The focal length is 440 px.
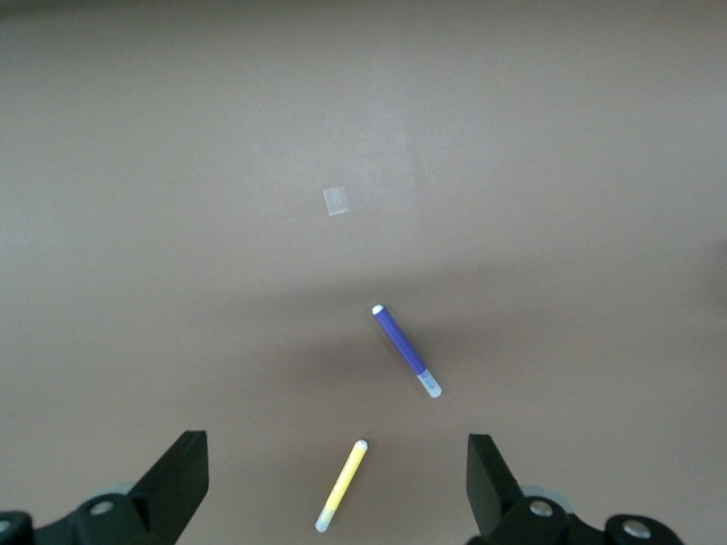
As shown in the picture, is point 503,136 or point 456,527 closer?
point 503,136

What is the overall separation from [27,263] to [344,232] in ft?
1.245

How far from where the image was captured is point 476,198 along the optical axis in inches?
19.71

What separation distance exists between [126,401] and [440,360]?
391mm

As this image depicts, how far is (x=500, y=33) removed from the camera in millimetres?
474

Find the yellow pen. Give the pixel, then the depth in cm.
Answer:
(341, 485), 54.5 cm

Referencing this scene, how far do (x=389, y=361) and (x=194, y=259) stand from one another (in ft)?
0.853

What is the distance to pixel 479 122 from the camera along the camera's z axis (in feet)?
1.601

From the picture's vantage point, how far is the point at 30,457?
55.7 centimetres

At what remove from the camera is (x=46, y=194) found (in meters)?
0.506

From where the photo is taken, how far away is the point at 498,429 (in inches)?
21.40

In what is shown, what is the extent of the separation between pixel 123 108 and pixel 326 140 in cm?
23.1

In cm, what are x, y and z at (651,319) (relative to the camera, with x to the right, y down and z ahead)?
(33.9, 5.0, 52.0)

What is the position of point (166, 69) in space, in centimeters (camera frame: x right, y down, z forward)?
(-22.2, -23.0, 48.3)

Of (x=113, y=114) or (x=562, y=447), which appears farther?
(x=562, y=447)

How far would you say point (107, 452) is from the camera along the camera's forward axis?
55.5 centimetres

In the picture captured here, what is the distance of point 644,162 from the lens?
49.2 centimetres

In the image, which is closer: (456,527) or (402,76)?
(402,76)
